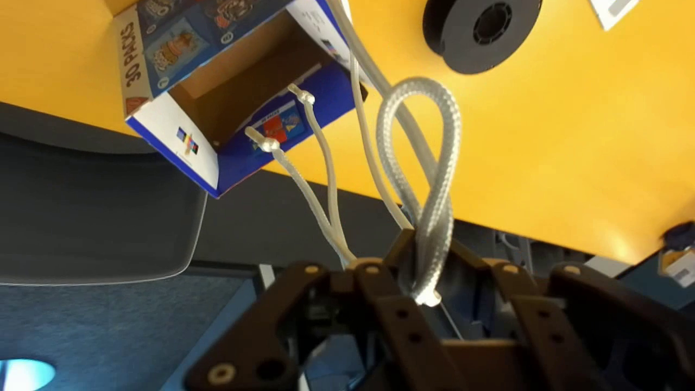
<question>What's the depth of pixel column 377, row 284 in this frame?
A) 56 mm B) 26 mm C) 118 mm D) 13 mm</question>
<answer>C</answer>
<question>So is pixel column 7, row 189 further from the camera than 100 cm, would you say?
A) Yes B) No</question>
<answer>B</answer>
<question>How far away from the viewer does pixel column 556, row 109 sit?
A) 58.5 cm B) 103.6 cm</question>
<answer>B</answer>
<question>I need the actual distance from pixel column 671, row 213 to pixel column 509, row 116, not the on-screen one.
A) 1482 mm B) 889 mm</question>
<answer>A</answer>
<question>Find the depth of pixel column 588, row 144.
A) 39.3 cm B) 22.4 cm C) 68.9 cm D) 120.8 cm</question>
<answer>D</answer>
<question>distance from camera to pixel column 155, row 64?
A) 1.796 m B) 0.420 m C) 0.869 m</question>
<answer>B</answer>
